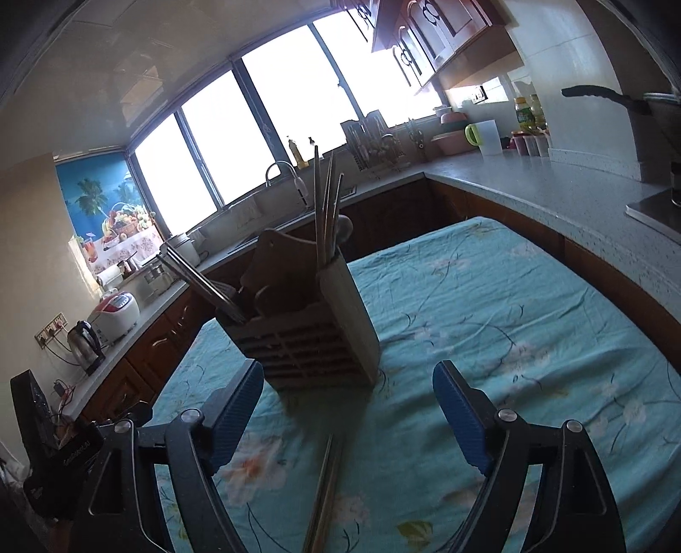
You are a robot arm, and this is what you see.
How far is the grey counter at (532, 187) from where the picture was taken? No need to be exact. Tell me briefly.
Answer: The camera is 42 cm from the grey counter at (532, 187).
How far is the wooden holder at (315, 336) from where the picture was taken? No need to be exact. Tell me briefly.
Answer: The camera is 25 cm from the wooden holder at (315, 336).
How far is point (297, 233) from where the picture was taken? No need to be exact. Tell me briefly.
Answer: The camera is 129 cm from point (297, 233).
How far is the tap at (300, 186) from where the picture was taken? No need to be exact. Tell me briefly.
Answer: The camera is 155 cm from the tap at (300, 186).
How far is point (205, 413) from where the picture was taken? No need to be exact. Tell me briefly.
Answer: The camera is 7 cm from point (205, 413).
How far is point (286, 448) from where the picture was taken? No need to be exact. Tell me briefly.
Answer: The camera is 24 cm from point (286, 448).
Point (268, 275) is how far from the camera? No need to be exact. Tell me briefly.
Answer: 30 cm.
